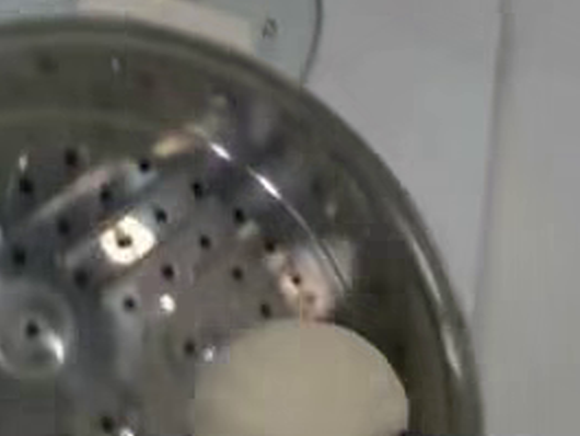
Operator: Depth of point (9, 310) from the viewer? No need to be exact. Spell it out.
Robot: Three hundred five millimetres
Operator: Check if point (469, 294) is closer to camera than point (93, 82). Yes or no?
Robot: No
Operator: Distance of point (84, 242) from the lens? No need to be exact. Spell it out.
Robot: Three hundred twenty-nine millimetres
